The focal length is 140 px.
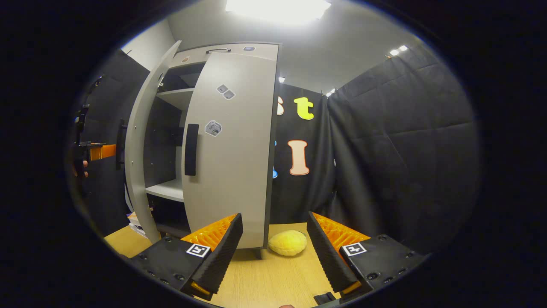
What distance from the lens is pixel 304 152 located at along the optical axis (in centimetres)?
104.4

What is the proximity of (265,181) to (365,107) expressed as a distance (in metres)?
0.833

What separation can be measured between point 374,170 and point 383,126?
301mm

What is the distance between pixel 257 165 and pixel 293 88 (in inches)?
40.39

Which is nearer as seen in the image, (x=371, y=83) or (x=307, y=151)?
(x=371, y=83)

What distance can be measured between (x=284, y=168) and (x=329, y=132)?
52.1 cm

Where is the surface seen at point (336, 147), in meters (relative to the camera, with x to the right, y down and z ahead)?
(0.497, -0.089, 1.016)

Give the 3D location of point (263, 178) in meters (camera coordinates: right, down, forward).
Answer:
(-0.028, 0.063, 0.360)

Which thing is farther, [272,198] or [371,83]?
[272,198]

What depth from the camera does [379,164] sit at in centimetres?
63.1

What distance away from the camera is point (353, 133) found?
2.765ft

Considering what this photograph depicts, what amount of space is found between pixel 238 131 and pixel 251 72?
20.9 centimetres

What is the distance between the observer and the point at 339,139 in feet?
3.246

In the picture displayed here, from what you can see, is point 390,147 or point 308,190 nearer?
point 390,147

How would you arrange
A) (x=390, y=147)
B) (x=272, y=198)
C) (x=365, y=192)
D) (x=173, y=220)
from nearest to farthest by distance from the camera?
(x=173, y=220) < (x=390, y=147) < (x=365, y=192) < (x=272, y=198)

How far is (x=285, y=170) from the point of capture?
0.996 meters

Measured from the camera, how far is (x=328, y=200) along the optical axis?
1025mm

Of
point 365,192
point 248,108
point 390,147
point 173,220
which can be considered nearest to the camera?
point 248,108

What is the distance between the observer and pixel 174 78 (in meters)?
0.464

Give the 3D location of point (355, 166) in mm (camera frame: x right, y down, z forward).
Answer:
(567, 75, 842)

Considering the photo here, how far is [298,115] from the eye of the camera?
103.1 centimetres

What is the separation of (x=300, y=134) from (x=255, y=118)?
743 mm

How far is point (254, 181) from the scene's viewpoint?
0.350m
